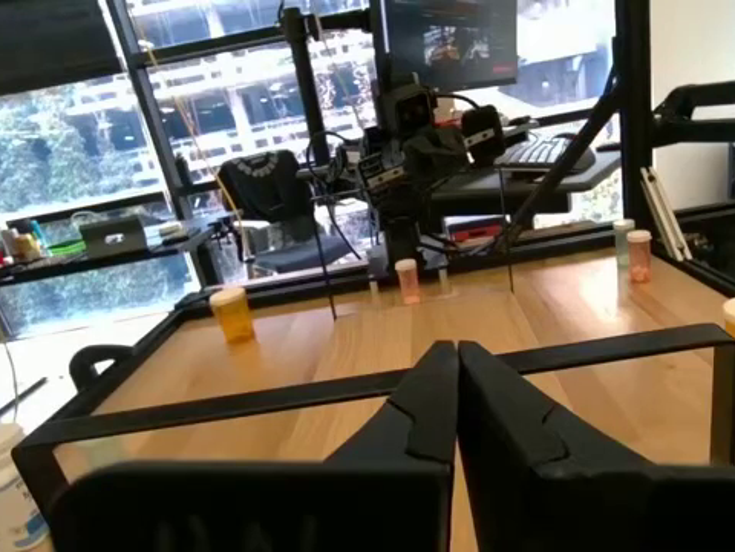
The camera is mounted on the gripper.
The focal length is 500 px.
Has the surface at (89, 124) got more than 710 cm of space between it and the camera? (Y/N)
N
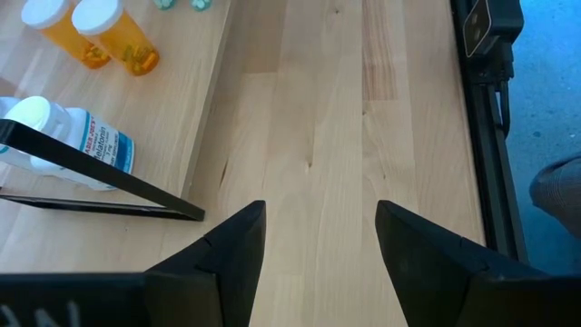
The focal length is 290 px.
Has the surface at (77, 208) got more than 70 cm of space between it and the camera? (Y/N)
N
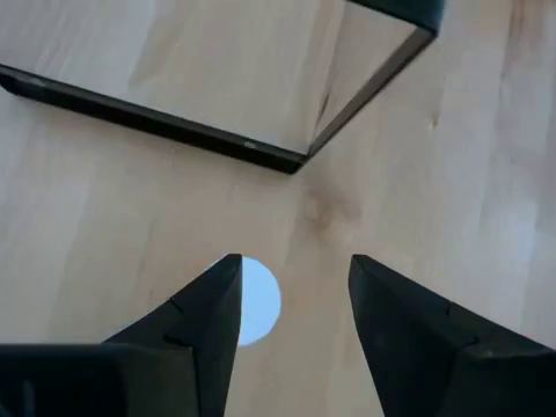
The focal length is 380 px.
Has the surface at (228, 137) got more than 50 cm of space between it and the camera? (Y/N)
N
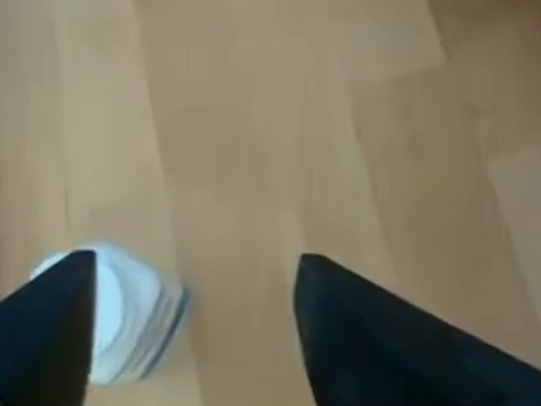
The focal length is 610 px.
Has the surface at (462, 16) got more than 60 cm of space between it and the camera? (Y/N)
N
